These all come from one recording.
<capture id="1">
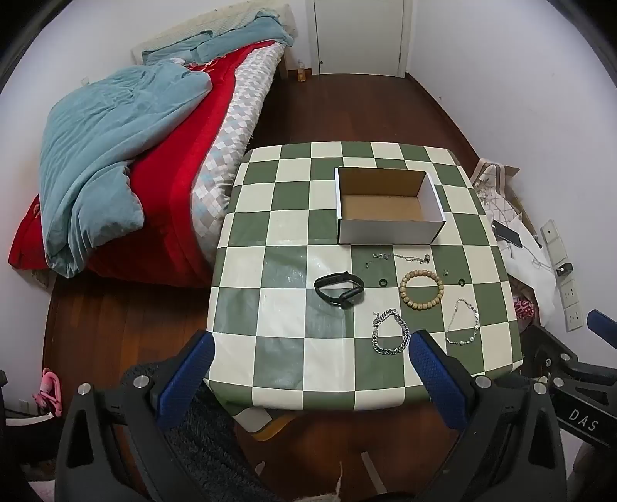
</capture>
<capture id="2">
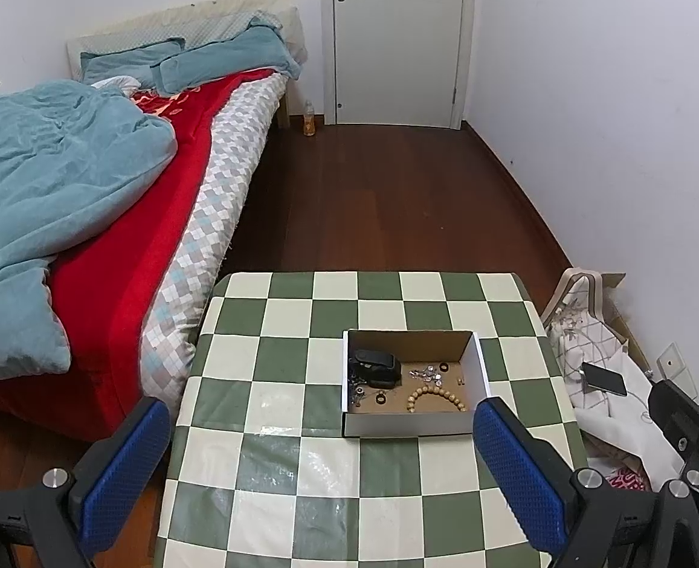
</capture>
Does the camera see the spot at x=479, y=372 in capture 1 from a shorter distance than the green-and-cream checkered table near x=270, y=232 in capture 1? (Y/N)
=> Y
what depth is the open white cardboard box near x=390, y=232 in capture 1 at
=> 14.3 inches from the camera.
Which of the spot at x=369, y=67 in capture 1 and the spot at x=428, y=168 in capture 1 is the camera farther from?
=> Farther: the spot at x=369, y=67 in capture 1
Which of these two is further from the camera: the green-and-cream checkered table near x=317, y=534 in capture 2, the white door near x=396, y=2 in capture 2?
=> The white door, by depth.
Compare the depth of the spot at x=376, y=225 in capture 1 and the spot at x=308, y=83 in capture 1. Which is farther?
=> The spot at x=308, y=83 in capture 1 is farther.
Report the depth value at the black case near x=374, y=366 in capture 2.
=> Roughly 18.3 inches from the viewpoint.
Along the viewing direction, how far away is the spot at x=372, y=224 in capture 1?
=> The camera is 13.7 inches from the spot at x=372, y=224 in capture 1.
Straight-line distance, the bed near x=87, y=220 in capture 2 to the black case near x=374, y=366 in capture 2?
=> It's about 23.7 inches.
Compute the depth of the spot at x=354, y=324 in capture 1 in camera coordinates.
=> It's 13.4 inches away.
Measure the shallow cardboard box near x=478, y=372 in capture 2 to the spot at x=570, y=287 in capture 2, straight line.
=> Best guess: 23.0 inches.
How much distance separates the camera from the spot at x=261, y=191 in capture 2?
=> Depth: 65.0 inches.
